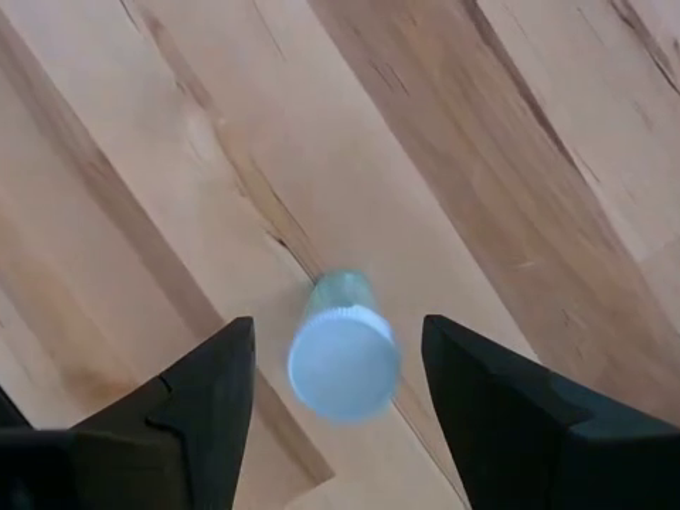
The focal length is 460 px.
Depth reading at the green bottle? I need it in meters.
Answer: 0.101
